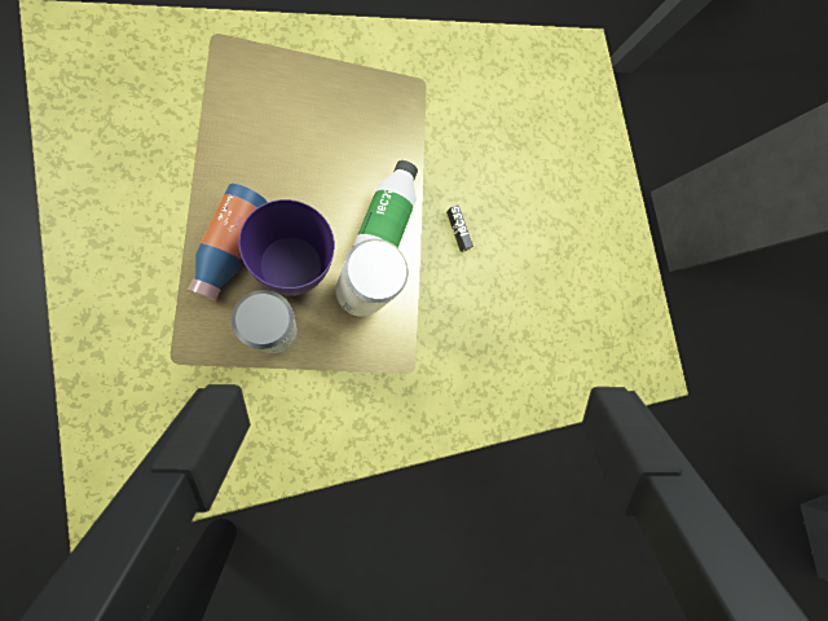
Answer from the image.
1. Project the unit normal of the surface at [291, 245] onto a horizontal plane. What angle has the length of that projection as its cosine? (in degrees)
88
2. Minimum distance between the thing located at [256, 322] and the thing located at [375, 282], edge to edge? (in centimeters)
6
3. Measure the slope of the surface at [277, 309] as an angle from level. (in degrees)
1
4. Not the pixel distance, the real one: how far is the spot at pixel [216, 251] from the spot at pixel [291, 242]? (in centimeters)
9
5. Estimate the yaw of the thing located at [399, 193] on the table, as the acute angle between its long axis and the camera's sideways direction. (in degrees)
70
